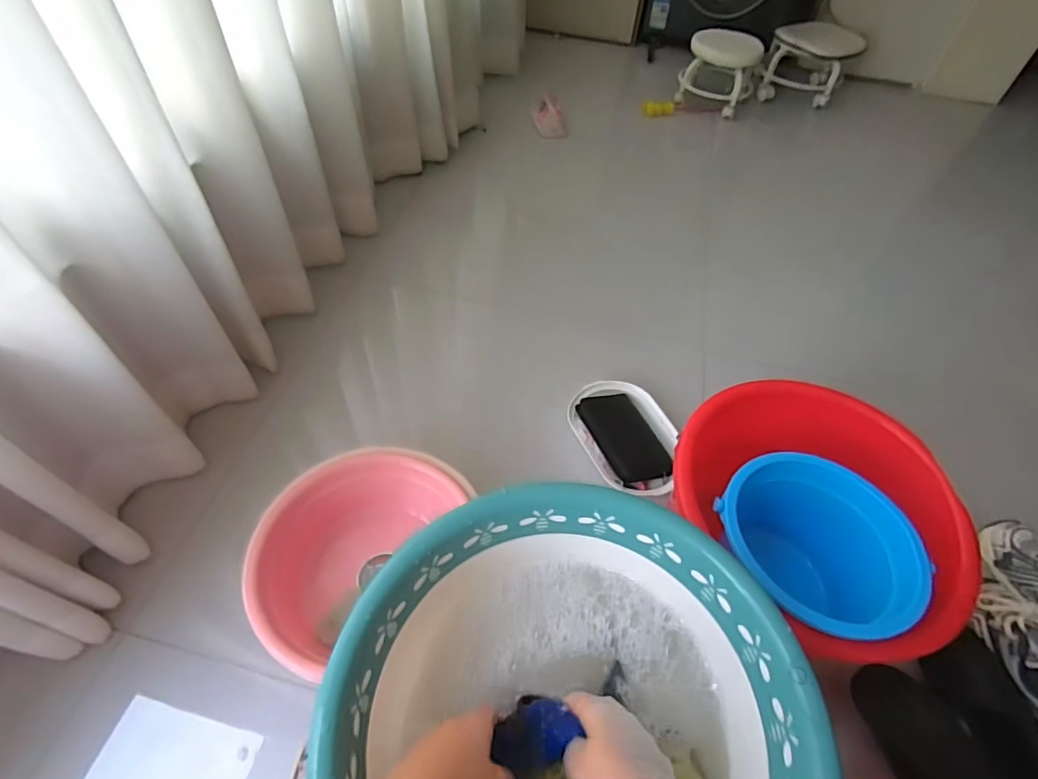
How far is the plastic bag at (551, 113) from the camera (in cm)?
172.1
